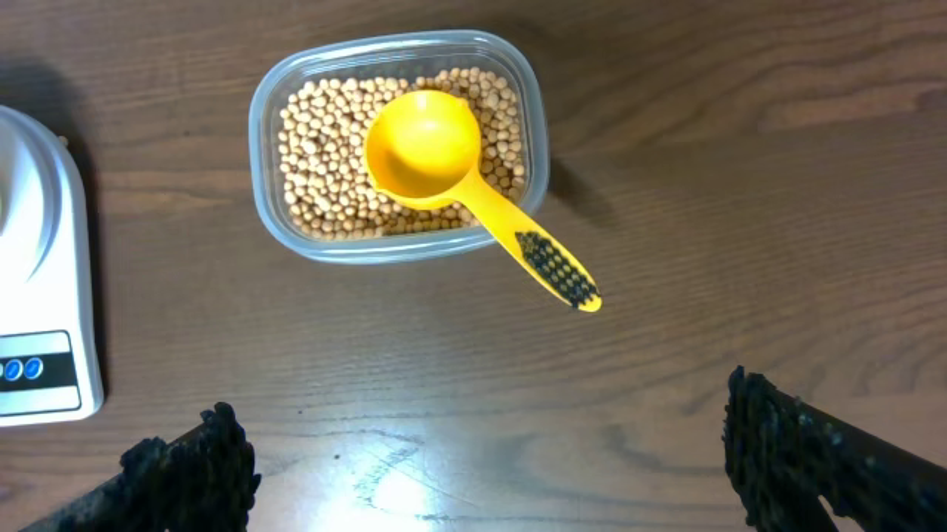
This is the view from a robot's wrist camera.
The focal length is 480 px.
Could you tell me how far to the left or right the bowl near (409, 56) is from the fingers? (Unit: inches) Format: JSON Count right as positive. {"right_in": -1.4}
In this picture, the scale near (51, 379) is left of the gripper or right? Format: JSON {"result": "left"}
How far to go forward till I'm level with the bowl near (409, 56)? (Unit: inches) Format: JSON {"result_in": 8.5}
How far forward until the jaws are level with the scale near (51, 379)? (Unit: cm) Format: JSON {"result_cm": 18.1}
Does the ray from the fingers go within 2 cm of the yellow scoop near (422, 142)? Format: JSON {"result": false}
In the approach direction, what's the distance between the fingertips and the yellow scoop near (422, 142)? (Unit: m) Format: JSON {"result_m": 0.201}
